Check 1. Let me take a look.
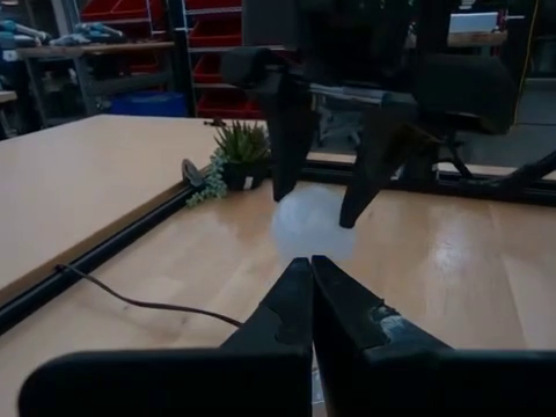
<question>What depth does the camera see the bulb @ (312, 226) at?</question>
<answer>Approx. 22 cm</answer>
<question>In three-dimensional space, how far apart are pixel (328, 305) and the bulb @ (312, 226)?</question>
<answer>Approx. 14 cm</answer>
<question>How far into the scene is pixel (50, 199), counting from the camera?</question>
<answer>Approx. 63 cm</answer>
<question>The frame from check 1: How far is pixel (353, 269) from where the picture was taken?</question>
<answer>Approx. 44 cm</answer>
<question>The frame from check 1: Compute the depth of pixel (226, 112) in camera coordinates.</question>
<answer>Approx. 340 cm</answer>
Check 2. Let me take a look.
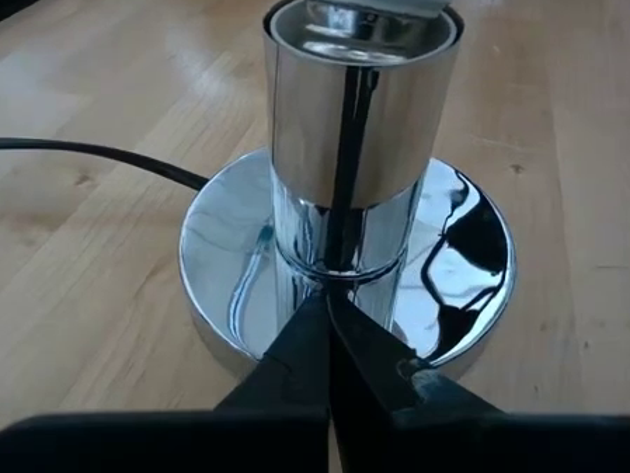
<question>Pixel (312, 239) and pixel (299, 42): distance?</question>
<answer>Approx. 4 cm</answer>
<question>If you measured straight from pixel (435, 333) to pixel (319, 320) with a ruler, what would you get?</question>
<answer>Approx. 4 cm</answer>
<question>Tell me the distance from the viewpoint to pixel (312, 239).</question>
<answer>Approx. 10 cm</answer>
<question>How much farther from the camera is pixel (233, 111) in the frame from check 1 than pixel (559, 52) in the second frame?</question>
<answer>313 cm</answer>
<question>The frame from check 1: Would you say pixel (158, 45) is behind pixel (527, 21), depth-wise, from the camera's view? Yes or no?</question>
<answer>Yes</answer>
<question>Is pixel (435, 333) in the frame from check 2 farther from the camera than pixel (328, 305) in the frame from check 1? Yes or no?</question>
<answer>Yes</answer>
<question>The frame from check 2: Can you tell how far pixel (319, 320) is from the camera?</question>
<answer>Approx. 9 cm</answer>
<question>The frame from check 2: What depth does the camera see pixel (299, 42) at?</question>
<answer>Approx. 8 cm</answer>
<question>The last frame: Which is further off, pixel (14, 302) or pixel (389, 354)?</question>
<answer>Pixel (14, 302)</answer>
